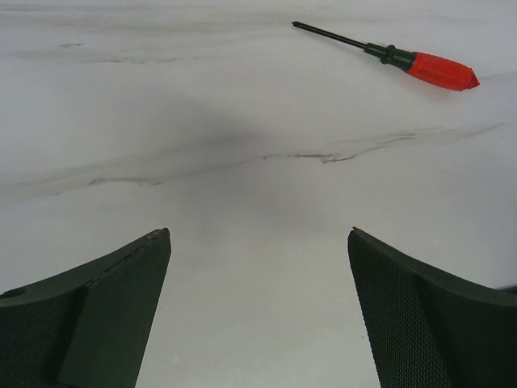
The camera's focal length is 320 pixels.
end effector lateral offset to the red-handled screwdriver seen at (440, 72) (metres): right by 0.17
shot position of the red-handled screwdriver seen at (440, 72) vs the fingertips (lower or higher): higher
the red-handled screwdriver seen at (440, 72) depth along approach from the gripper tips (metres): 0.18
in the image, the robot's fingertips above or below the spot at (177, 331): above
